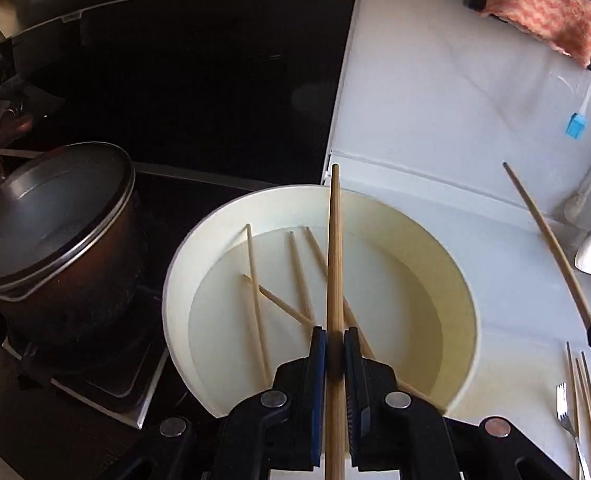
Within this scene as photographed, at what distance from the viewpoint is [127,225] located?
0.241m

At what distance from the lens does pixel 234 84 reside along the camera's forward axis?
1.274ft

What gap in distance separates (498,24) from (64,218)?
0.597m

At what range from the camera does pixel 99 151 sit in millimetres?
274

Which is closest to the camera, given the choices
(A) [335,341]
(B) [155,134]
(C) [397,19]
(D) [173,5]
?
(A) [335,341]

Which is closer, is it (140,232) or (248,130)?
(140,232)

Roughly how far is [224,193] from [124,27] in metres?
0.310

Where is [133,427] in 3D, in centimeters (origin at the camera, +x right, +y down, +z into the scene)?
(-15.9, 17.2, 24.0)

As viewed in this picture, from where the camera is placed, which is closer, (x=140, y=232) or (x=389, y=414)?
(x=389, y=414)

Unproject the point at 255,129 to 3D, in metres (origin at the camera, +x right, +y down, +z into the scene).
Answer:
(-0.057, -0.152, 0.429)

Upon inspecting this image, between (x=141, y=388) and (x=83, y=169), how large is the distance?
226mm

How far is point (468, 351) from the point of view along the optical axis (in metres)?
0.245

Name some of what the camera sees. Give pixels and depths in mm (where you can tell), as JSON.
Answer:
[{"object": "blue brush", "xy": [577, 125], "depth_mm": 302}, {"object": "fork", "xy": [569, 425], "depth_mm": 225}, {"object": "lidded dark pot", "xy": [50, 241]}, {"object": "pink cloth", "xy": [540, 9]}, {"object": "wooden chopstick", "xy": [335, 272], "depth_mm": 153}, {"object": "white bowl", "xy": [445, 272], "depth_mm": 317}]

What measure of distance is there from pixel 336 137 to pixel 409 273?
0.833ft

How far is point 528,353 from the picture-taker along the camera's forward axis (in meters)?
0.301

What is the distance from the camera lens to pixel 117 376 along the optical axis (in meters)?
0.269

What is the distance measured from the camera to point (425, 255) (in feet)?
1.127

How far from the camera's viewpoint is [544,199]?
1.503 ft
